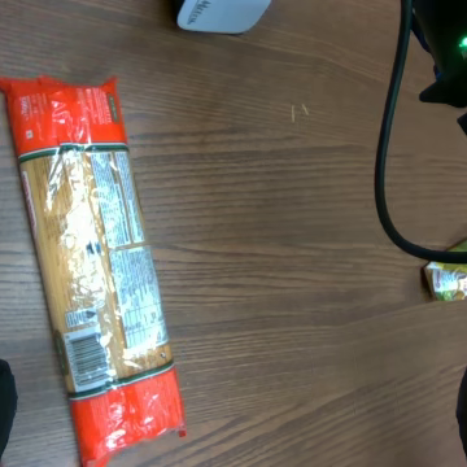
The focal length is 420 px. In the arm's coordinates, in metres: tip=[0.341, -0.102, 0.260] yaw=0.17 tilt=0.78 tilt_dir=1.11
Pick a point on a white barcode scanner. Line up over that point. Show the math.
White barcode scanner: at (195, 20)
Spot straight below the gripper: (58, 322)
Error right in the image: about 0.104 m
Error up in the image: about 0.278 m
Image right, in the arm's axes = (cos(yaw), sin(yaw)) = (cos(0.17), sin(0.17)) = (0.986, 0.169)
Image up, in the arm's axes = (-sin(yaw), cos(yaw)) = (-0.169, 0.986)
Move = error right * image right + error up * image up = 0.104 * (0.986, 0.169) + 0.278 * (-0.169, 0.986) = (0.056, 0.292) m
New position = tip + move = (0.341, -0.102) + (0.056, 0.292) = (0.397, 0.190) m
Length of the move = sqrt(0.056^2 + 0.292^2) = 0.297 m
Already lined up (within 0.02 m)? 0.297 >= 0.02, so no
